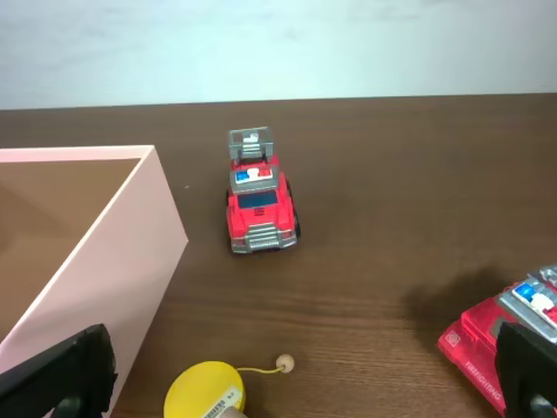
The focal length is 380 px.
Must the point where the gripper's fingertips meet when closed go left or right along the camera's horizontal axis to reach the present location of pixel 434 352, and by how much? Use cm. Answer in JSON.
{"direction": "right", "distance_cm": 10.2}

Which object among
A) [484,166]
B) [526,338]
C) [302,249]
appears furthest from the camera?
[484,166]

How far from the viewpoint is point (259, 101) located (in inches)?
23.99

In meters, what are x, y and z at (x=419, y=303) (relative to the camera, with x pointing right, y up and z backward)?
(0.107, -0.072, -0.281)

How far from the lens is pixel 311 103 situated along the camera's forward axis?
1.919 feet

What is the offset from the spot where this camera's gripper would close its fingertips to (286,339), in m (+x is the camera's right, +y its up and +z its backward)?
(0.002, -0.059, -0.176)

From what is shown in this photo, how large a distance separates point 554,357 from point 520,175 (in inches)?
15.11

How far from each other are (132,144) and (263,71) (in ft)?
0.755

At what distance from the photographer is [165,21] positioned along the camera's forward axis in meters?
0.570

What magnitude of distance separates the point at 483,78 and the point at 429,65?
3.31 inches

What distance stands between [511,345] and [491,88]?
590 mm

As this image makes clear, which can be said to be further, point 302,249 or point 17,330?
point 302,249

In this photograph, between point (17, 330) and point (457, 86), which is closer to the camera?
point (17, 330)

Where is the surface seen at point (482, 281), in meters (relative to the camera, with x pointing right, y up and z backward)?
(0.161, -0.057, -0.290)

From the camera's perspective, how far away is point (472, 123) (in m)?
0.489

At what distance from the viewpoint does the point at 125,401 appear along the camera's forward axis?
0.249 m

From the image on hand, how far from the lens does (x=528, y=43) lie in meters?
0.515

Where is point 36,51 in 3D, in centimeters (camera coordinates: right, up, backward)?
(-39.5, 25.7, -62.8)

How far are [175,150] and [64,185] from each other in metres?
0.190

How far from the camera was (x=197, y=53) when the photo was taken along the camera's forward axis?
0.595 meters

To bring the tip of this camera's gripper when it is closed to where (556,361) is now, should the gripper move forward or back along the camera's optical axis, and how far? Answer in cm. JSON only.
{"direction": "back", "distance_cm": 2.4}

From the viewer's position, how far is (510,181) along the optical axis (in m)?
0.385

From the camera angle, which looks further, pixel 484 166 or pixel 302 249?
pixel 484 166

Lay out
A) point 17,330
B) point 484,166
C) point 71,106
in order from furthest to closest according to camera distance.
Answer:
point 71,106
point 484,166
point 17,330

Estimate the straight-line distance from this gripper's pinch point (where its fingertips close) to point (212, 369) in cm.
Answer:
17.6

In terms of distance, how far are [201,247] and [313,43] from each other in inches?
14.64

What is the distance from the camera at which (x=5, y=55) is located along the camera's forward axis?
640 millimetres
